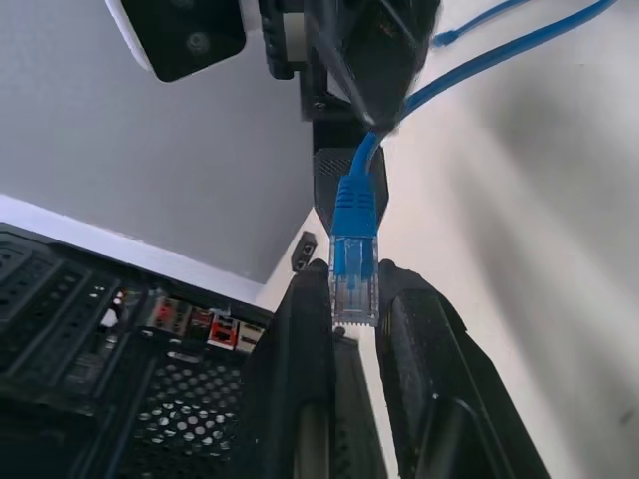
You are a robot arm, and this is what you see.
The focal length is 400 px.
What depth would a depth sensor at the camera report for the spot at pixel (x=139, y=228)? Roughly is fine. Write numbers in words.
seventy-nine centimetres

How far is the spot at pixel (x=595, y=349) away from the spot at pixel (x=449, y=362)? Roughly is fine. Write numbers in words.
thirteen centimetres

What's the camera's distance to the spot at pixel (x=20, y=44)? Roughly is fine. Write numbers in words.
fifty-nine centimetres

